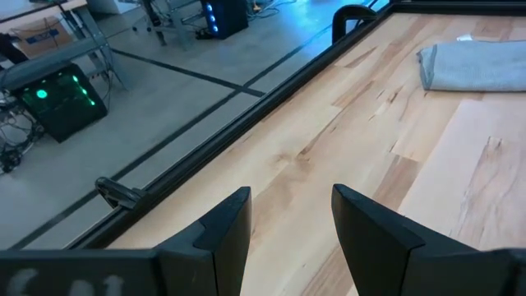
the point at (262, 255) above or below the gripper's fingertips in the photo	Below
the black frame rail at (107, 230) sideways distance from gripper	Left by 18.6 cm
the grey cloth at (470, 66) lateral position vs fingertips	Right by 29.7 cm
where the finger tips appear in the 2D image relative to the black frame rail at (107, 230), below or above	Above
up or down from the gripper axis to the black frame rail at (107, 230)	Down
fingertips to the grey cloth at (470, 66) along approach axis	32.2 cm
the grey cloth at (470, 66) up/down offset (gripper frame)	Up by 4.0 cm
